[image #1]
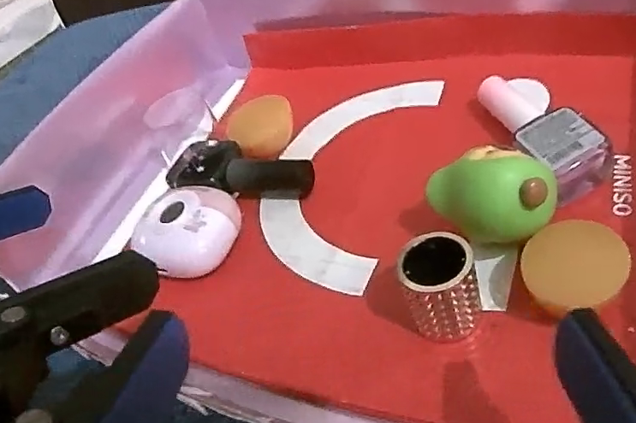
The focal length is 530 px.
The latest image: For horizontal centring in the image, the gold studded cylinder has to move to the left.
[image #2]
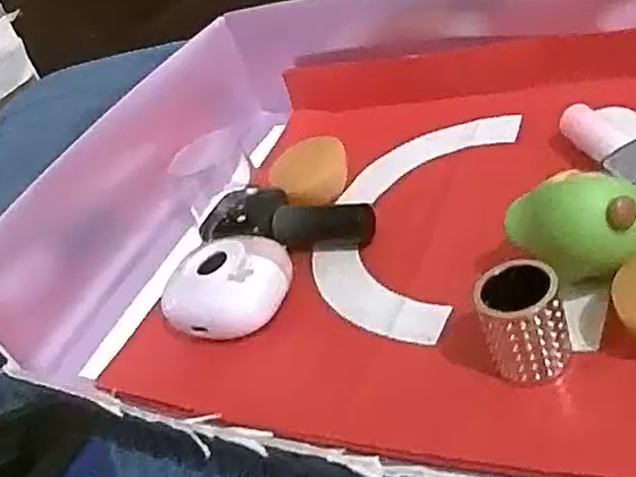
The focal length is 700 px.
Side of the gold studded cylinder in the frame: right.
